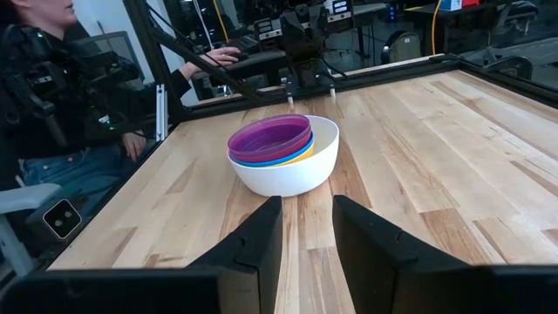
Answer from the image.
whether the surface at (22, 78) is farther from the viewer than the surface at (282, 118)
Yes
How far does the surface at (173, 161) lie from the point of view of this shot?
Around 22 inches
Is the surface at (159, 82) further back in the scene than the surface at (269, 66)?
No
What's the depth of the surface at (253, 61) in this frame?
Around 42 inches
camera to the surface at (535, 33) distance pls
Around 119 inches
